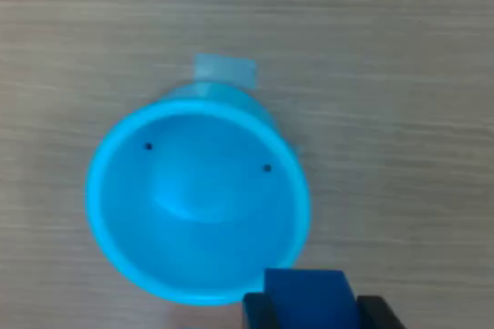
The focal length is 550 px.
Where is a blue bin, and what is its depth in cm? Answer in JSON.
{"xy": [197, 199], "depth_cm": 31.5}
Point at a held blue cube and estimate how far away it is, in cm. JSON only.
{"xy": [310, 311], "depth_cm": 15.8}
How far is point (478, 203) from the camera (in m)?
0.309
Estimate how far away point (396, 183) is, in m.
0.309
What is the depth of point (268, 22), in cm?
28.8
